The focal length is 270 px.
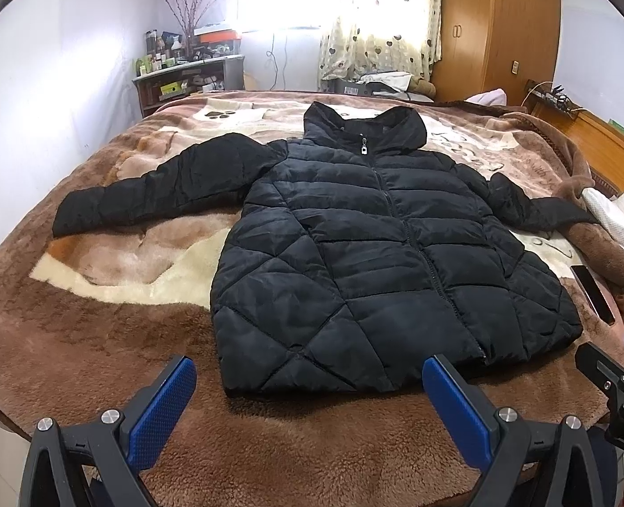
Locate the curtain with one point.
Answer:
(381, 19)

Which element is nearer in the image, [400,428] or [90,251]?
[400,428]

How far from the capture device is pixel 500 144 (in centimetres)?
83.3

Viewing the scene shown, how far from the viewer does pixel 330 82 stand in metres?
1.674

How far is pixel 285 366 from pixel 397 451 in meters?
0.120

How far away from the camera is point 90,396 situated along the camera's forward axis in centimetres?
18.9

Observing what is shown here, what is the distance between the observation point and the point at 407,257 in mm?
312

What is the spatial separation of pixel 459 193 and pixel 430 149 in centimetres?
32.7

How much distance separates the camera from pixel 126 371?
0.731 ft

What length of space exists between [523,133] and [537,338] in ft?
3.213

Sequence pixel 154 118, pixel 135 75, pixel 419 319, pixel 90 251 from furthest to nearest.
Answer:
pixel 135 75, pixel 154 118, pixel 90 251, pixel 419 319

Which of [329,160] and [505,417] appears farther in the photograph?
[329,160]

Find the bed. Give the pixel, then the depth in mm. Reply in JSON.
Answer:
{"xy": [269, 455], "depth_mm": 172}

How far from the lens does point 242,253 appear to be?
309 millimetres

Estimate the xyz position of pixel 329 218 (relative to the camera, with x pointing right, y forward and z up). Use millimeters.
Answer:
(23, 360, 46)

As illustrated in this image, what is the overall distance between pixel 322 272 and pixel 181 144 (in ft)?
1.877

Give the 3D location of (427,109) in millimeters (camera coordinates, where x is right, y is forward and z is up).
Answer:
(539, 1091, 690)

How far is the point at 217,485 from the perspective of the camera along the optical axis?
5.81 inches

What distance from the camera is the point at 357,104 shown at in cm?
104.8
